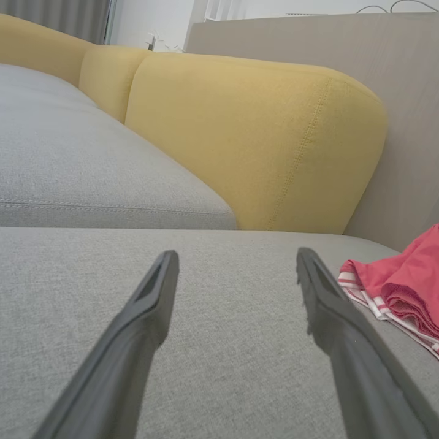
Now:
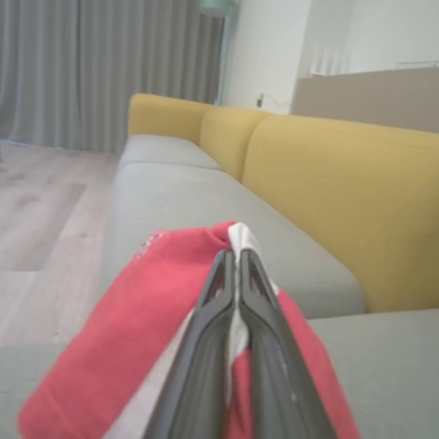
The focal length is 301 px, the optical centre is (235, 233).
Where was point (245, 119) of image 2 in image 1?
[128, 56]
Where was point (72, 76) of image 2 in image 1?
out of view
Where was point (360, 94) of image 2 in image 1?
[251, 40]
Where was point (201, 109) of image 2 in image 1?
[81, 46]
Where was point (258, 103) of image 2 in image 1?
[149, 47]
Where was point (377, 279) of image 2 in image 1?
[251, 209]
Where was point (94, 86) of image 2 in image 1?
out of view
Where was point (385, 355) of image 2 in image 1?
[242, 251]
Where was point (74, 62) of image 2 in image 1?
out of view
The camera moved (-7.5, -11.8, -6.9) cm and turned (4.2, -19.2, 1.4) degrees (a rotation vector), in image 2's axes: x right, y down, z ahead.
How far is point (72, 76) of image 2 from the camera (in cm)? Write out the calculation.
In image 1: out of view, so can't triangulate
Depth ≈ 295.9 cm
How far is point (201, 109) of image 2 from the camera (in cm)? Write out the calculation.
In image 1: (81, 46)
Lens distortion: too large to triangulate
Depth ≈ 257.7 cm
